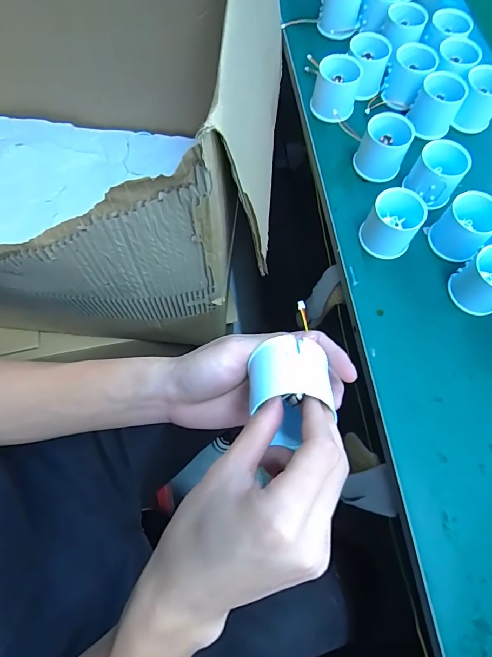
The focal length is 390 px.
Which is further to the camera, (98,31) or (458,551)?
(98,31)

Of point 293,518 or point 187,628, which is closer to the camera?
point 293,518

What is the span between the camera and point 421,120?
0.486 meters

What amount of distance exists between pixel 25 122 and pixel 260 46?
0.539m

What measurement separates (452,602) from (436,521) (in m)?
0.058

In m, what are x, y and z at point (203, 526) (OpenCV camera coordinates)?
(-0.021, 0.097, 0.191)

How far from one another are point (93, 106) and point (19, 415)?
2.122ft

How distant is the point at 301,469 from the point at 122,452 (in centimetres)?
33.6

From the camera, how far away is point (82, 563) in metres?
0.348

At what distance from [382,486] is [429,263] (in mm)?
278

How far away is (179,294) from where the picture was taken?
47.5 centimetres

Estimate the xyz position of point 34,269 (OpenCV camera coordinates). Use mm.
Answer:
(-222, -62, 408)

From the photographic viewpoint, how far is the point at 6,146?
721mm

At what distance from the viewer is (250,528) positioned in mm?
175

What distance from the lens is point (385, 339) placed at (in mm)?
396

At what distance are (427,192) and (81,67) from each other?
615 mm

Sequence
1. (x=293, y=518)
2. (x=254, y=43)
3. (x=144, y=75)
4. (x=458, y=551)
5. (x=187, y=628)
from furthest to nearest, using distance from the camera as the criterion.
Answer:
(x=144, y=75), (x=254, y=43), (x=458, y=551), (x=187, y=628), (x=293, y=518)

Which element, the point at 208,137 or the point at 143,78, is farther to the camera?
the point at 143,78

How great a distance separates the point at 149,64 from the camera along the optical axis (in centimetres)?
66.2

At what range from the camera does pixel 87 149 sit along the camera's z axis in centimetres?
72.5

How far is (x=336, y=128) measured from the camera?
495 millimetres

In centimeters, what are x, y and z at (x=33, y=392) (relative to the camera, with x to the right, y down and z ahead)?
(-17.1, 5.2, 31.3)

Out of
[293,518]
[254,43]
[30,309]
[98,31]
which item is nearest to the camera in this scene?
[293,518]
